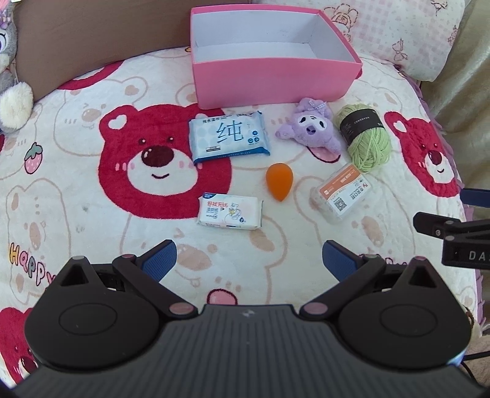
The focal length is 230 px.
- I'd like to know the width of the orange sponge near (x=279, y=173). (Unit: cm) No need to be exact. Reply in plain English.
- For the orange sponge near (x=279, y=173), the width is 4 cm.
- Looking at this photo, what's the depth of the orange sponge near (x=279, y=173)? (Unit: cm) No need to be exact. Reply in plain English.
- The orange sponge near (x=279, y=173) sits 32 cm from the camera.
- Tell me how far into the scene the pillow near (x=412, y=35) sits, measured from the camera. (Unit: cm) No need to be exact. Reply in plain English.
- The z-distance from the camera to the pillow near (x=412, y=35) is 39 cm.
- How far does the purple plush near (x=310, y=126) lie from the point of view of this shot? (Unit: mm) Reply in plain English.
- From the lens, the purple plush near (x=310, y=126) is about 353 mm away.
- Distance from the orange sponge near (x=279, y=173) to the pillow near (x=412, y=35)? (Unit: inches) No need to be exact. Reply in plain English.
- The distance separating the pillow near (x=412, y=35) and the orange sponge near (x=279, y=173) is roughly 23 in.
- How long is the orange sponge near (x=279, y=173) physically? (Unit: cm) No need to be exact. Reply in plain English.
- The estimated length of the orange sponge near (x=279, y=173) is 5 cm.
